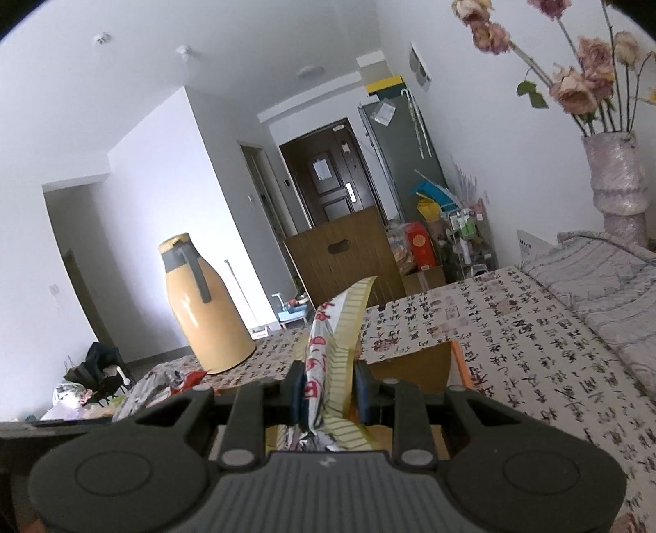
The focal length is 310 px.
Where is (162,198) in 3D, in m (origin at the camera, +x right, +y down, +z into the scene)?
(-1.748, -1.028, 2.741)

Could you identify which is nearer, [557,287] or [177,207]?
[557,287]

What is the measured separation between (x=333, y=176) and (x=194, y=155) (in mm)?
2535

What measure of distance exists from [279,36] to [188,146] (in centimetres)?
142.6

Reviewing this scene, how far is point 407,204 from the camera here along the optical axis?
113.60 inches

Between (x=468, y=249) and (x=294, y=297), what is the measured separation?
2.12m

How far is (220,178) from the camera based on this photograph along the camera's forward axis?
2.69 m

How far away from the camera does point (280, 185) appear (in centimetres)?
414.6

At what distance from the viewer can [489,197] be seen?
5.174 ft

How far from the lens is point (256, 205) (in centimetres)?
331.6

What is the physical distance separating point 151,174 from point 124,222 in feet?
2.31

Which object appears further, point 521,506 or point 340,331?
point 340,331

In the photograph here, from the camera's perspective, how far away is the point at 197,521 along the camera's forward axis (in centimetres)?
3.6

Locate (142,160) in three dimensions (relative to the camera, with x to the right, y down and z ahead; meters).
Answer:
(-2.027, -1.480, 2.624)

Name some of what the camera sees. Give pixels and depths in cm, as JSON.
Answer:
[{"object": "cardboard box", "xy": [418, 365], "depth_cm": 32.3}]

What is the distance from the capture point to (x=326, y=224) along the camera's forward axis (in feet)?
3.99

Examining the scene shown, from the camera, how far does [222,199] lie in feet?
8.80

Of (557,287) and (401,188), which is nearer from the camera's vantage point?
(557,287)
